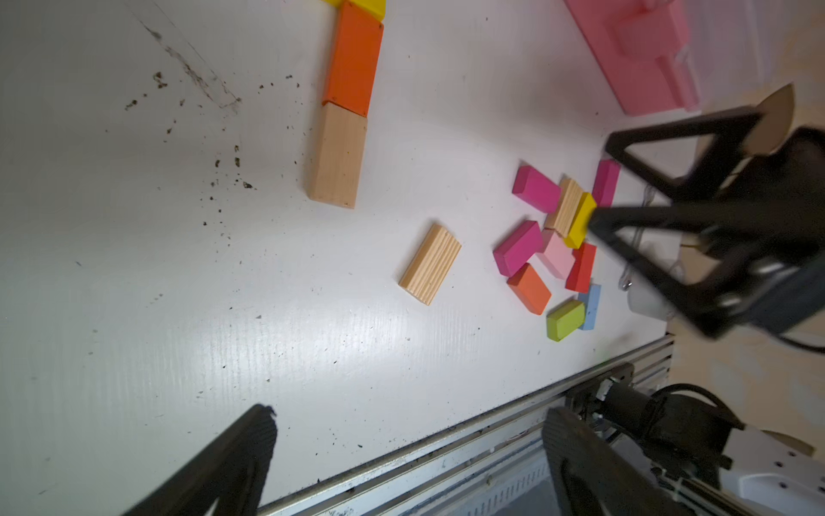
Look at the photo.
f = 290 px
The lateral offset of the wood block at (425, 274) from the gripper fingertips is 0.013 metres to the right.
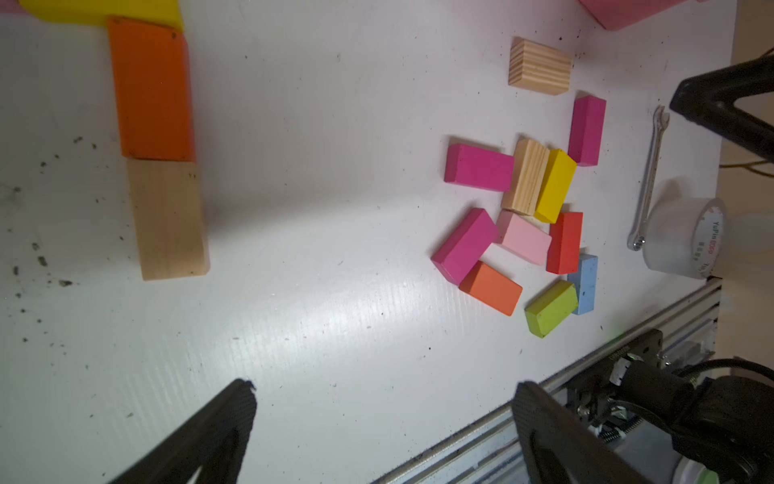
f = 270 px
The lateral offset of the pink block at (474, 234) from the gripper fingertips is 0.074 metres to the right.
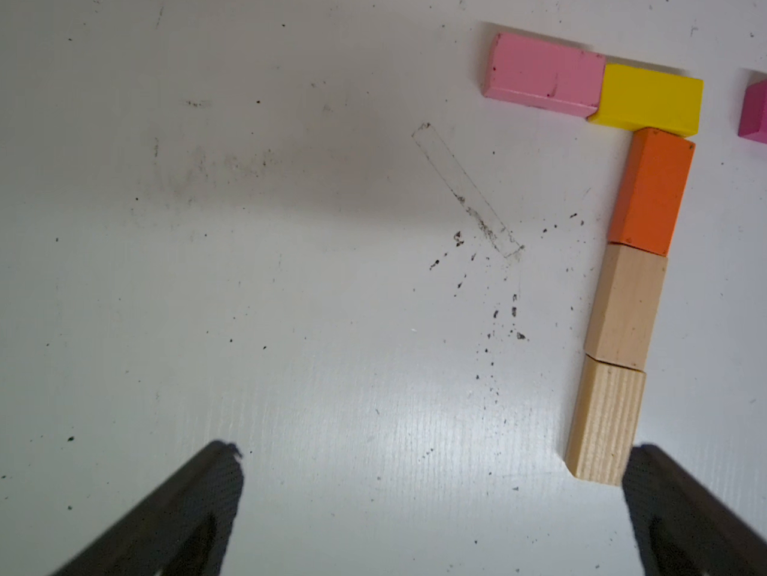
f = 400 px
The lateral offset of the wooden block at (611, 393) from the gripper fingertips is 0.095 metres to the right.
